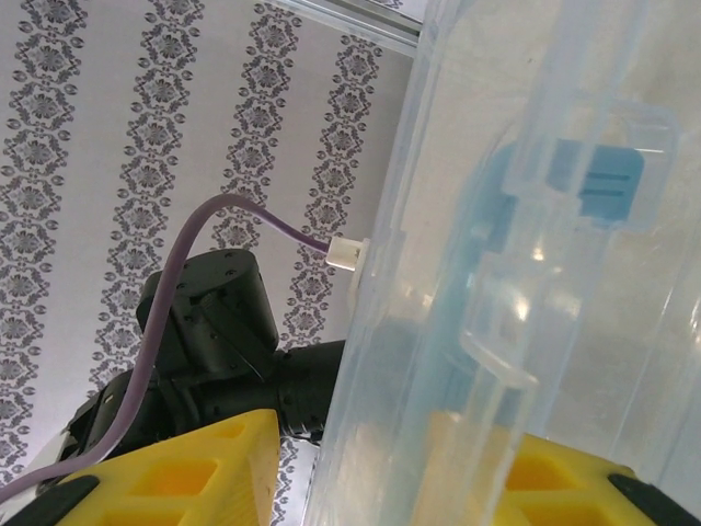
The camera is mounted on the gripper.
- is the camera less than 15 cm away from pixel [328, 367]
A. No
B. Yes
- A. No
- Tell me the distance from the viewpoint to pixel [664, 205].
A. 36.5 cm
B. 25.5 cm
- B. 25.5 cm
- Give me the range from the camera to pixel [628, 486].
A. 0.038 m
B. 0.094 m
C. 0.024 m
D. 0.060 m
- D. 0.060 m
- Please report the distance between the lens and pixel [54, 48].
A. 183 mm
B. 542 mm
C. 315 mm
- B. 542 mm
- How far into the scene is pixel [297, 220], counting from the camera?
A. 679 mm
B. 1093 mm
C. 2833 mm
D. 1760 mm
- A. 679 mm
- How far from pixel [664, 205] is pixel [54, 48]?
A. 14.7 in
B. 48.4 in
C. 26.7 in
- C. 26.7 in
